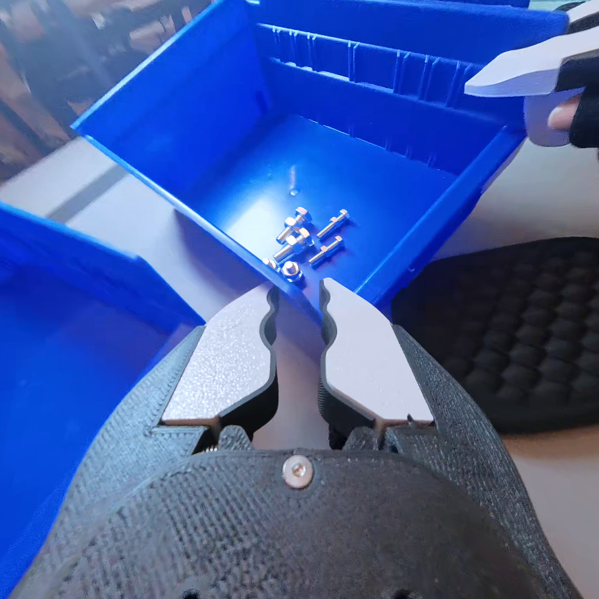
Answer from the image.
Input: Report the depth value at point (286, 426). Use millimeters. Number only.
Output: 173
Input: Hey, which is nearer the camera, point (339, 267) or point (221, 79)?
Output: point (339, 267)
Input: Depth estimate for point (42, 173), please. Use millimeters. Number only.
Output: 396
Input: i need the depth for point (197, 193)
Use millimeters. Number only.
Output: 298
Input: How far do you reckon point (339, 267) is from point (197, 193) (millimeters)? Number only.
Output: 200
